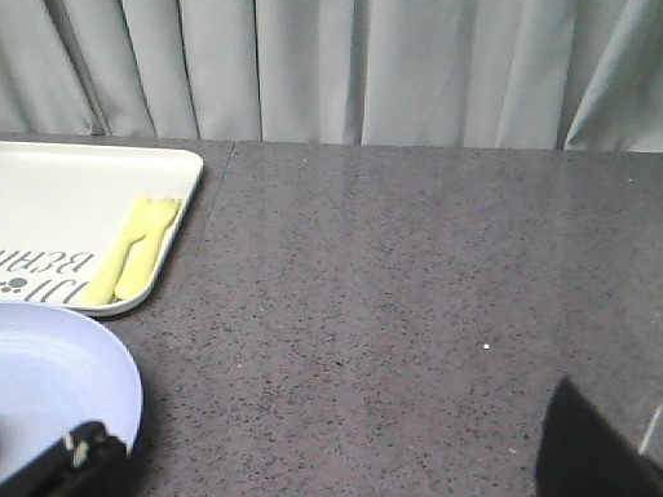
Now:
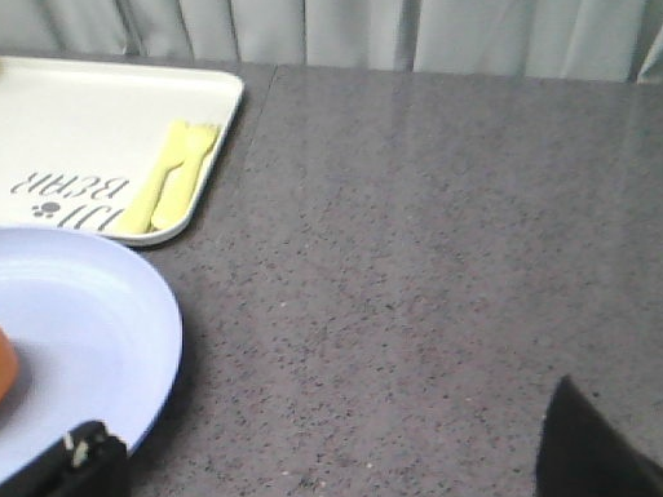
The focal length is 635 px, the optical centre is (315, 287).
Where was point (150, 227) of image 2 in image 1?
[114, 298]
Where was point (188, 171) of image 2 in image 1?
[150, 243]
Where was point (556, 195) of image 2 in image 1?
[490, 255]
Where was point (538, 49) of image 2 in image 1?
[472, 123]
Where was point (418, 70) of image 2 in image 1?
[365, 143]
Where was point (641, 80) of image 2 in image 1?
[567, 148]
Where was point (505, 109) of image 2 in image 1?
[445, 177]
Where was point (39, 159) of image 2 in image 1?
[7, 237]
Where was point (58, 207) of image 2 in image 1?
[25, 282]
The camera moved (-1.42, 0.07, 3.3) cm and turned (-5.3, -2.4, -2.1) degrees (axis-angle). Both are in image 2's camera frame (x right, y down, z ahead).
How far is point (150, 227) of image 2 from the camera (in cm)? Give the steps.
Match in image 1: (114, 298)
Lens distortion: small
Corrected for the turn = (114, 298) rotated by (5.3, 2.4, 2.1) degrees = (143, 233)
Disparity in x = 143 - 150 = -7 px, too small to triangulate
Depth by eye ~ 45.2 cm
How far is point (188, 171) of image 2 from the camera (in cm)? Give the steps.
Match in image 1: (150, 243)
Lens distortion: small
Corrected for the turn = (150, 243) rotated by (5.3, 2.4, 2.1) degrees = (179, 179)
Disparity in x = 179 - 188 = -9 px, too small to triangulate
Depth by eye ~ 50.0 cm
